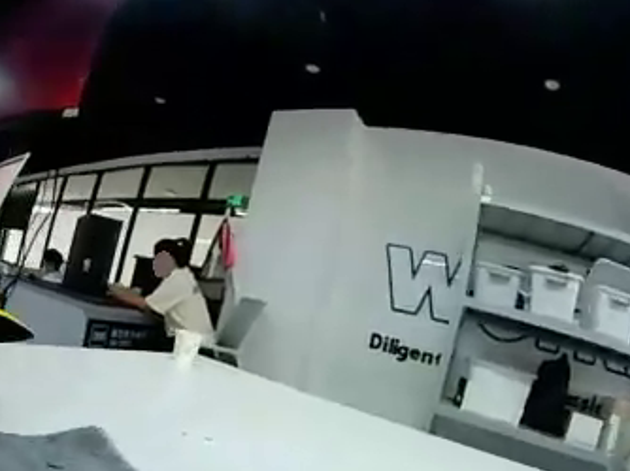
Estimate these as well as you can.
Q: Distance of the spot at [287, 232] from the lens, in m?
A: 2.93
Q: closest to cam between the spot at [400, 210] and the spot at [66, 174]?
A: spot at [400, 210]
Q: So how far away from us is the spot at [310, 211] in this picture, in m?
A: 2.93
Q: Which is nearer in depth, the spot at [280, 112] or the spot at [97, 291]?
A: spot at [97, 291]
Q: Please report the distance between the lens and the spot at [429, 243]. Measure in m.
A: 2.72
